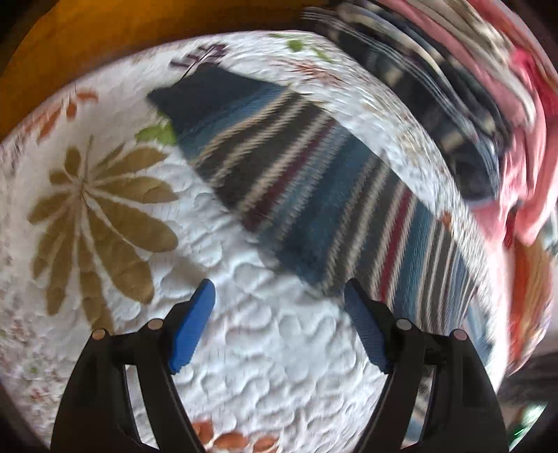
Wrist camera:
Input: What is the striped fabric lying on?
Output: A white floral quilted cover
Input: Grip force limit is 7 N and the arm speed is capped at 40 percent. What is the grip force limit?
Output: The grip force limit is 7 N.
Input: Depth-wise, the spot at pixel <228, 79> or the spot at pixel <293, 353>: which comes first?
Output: The spot at pixel <293, 353>.
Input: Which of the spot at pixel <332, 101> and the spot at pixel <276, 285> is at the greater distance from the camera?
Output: The spot at pixel <332, 101>.
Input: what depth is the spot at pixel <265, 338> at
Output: 12.7 centimeters.
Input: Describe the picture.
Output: A black gripper with blue tips is open above a white floral quilted cover, where a dark striped piece of fabric lies near a pile of other cloth.
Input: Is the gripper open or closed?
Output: Open
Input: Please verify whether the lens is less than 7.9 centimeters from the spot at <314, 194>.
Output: No.
